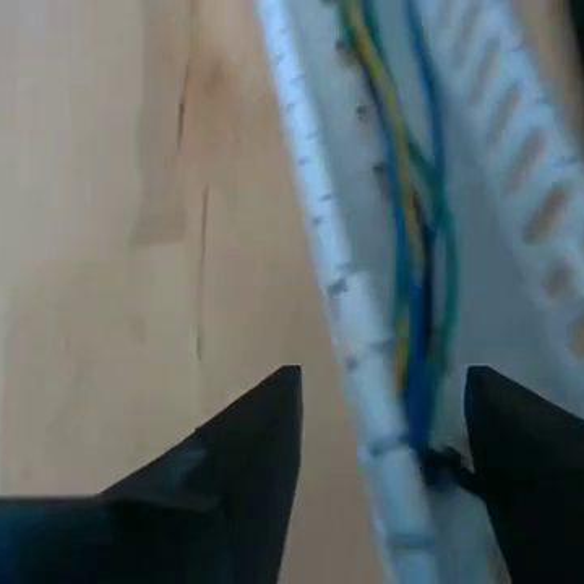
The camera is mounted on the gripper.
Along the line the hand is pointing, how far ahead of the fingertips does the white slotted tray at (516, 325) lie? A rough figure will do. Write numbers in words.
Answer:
Thirty millimetres
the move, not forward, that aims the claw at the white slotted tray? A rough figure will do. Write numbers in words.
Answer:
Right thirty-seven millimetres / up one millimetre
